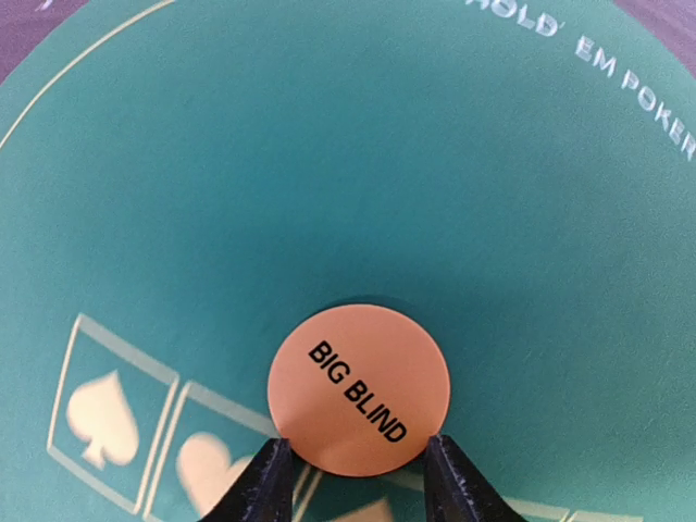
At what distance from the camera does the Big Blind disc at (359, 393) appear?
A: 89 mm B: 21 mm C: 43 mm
A: 89 mm
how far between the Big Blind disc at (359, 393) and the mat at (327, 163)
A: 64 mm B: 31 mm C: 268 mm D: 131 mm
A: 64 mm
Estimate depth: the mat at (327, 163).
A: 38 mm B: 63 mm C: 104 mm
C: 104 mm
